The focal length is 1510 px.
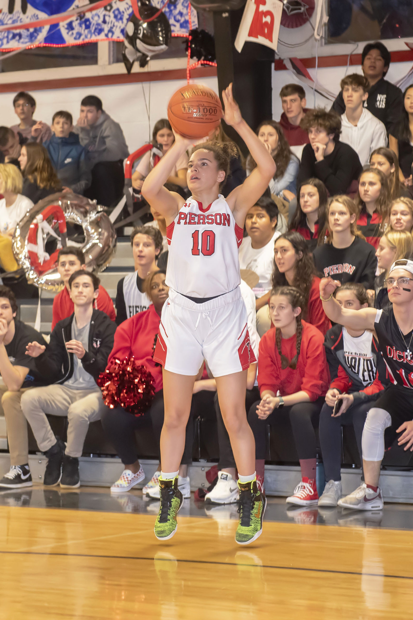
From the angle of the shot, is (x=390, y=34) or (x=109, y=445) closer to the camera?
(x=109, y=445)

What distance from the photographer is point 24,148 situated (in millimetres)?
15407

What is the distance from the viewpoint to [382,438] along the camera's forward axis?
8.10 metres

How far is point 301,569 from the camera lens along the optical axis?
567cm

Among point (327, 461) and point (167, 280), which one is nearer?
point (167, 280)

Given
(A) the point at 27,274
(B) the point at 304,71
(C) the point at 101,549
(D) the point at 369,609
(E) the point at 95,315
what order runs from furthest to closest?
(B) the point at 304,71
(A) the point at 27,274
(E) the point at 95,315
(C) the point at 101,549
(D) the point at 369,609

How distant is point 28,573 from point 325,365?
3.68m

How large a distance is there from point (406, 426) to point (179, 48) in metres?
9.97

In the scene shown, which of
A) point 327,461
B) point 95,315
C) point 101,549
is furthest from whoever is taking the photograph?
point 95,315

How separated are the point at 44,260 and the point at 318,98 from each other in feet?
12.8

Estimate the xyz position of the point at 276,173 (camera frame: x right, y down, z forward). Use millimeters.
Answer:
(586, -1135, 12625)

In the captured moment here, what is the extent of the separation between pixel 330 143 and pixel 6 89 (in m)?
7.38

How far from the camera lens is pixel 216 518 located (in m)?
7.71

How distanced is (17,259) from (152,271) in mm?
3599

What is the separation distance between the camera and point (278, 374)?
9.03 m

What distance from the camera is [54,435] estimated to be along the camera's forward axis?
997 cm

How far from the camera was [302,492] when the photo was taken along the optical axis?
8.30m

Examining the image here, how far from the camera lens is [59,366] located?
403 inches

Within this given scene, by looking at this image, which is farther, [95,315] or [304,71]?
[304,71]

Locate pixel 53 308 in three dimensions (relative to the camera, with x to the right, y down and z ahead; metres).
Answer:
(-1.16, -0.01, 11.46)

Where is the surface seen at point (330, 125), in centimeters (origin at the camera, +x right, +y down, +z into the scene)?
(100, -148, 1218)

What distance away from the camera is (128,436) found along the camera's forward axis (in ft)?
30.6

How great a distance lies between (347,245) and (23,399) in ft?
7.77
